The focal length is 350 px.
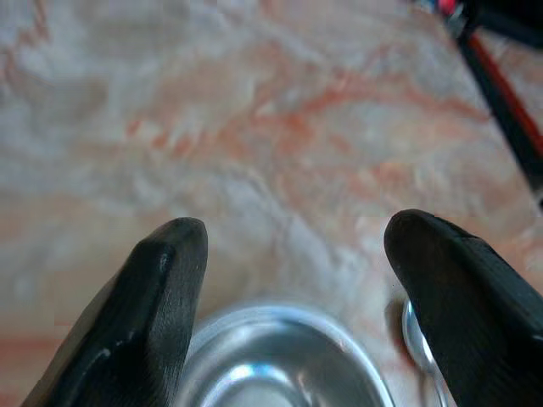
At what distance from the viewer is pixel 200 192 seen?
0.268 m

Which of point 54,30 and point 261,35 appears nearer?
point 54,30

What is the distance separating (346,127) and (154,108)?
201 millimetres

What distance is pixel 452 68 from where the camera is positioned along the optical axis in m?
0.585

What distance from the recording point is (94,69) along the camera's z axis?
31.1 cm

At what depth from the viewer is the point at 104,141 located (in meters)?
0.268

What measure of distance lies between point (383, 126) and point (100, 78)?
303 mm

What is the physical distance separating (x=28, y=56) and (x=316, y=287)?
1.021 feet

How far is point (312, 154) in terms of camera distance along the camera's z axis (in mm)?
335

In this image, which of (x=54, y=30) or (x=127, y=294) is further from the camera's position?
(x=54, y=30)

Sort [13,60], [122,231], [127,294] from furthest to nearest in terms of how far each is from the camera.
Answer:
[13,60], [122,231], [127,294]

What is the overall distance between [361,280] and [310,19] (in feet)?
1.385

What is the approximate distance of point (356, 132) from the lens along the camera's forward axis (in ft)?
1.246

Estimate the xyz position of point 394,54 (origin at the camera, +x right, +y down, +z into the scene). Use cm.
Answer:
(19.1, -23.9, 53.8)

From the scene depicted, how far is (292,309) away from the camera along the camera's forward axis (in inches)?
7.43

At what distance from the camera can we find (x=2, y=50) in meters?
0.290

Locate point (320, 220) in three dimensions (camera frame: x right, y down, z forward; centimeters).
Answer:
(3.9, 1.2, 29.0)

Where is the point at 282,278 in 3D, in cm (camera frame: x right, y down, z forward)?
(0.7, 5.2, 24.7)

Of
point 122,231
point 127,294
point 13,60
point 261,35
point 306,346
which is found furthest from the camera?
point 261,35

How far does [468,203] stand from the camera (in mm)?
370

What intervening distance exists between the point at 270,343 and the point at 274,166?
163 mm

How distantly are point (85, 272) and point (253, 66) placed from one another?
0.288 metres

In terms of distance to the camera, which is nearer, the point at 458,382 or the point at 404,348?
the point at 458,382
